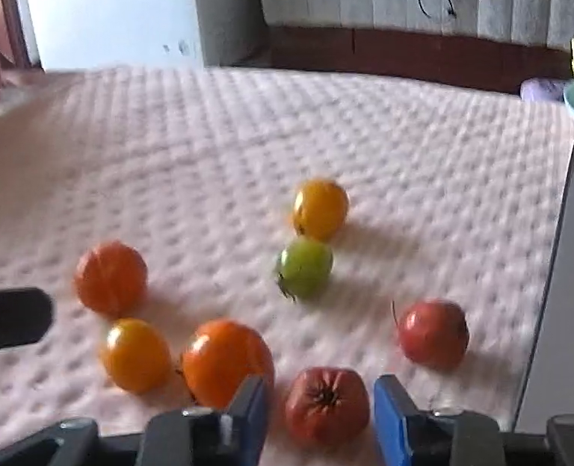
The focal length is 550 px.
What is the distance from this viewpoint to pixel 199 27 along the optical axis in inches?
69.93

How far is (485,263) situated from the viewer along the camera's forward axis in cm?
29.5

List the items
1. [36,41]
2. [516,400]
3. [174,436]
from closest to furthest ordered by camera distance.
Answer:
[174,436] < [516,400] < [36,41]

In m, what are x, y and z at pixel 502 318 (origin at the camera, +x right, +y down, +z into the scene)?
(0.107, 0.042, 0.259)

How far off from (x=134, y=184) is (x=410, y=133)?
8.72 inches

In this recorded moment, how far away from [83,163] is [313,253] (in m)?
0.255

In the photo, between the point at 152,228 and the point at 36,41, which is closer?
the point at 152,228

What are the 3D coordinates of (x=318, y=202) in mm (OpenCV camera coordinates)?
(18, -17, 317)

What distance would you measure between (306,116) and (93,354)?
0.966ft

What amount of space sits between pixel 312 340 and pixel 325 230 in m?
0.079

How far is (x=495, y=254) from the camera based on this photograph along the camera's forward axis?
11.84 inches

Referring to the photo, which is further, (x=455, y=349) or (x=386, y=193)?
(x=386, y=193)

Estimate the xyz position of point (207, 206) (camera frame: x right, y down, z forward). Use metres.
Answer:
(-0.053, -0.018, 0.370)

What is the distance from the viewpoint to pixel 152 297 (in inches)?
11.65

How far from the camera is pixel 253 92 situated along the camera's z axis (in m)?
0.537

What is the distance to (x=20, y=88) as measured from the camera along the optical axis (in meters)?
0.652

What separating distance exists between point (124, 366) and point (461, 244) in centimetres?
19.8

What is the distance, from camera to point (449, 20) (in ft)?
5.296

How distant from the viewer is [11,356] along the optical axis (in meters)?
0.264

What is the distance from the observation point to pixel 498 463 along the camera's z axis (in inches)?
2.85

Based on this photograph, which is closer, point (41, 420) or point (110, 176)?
point (41, 420)

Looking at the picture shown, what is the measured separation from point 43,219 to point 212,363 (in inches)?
8.90

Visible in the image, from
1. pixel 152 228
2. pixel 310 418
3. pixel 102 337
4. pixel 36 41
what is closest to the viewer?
pixel 310 418
